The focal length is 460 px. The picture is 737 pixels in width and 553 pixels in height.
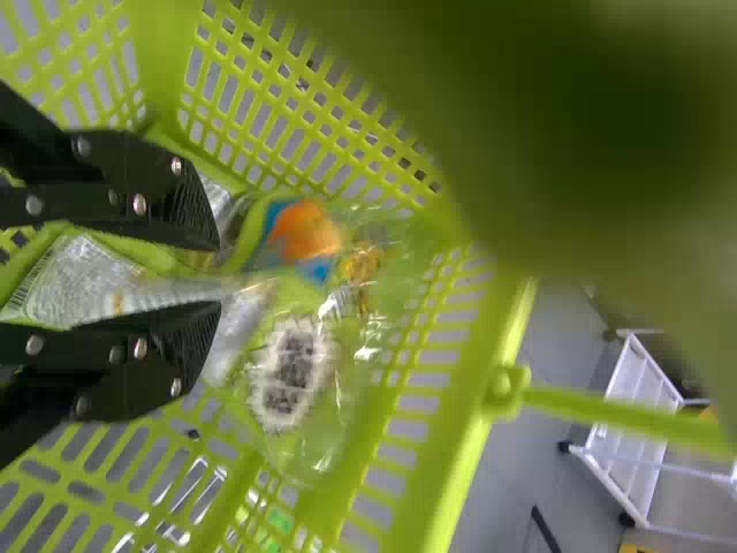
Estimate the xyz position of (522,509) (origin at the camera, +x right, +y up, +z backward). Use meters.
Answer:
(0.461, -0.734, -1.397)

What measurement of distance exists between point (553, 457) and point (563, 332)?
0.446 meters

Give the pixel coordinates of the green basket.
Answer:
(433, 403)

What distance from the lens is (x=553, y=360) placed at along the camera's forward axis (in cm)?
161.7

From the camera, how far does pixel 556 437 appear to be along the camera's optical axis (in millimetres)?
1529

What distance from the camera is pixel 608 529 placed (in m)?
1.548

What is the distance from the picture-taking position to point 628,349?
66.15 inches

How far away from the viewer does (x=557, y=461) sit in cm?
150.7

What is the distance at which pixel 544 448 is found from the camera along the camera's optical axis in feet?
4.898

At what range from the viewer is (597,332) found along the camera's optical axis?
5.769 feet

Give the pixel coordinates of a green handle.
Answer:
[622,415]

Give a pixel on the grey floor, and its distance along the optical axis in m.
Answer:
[514, 461], 1.425 m

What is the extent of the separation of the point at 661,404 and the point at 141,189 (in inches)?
80.16

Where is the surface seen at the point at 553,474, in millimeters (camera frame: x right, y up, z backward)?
(592, -662, -1486)

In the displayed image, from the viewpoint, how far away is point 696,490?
148.9 cm

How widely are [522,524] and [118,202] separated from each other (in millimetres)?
1576
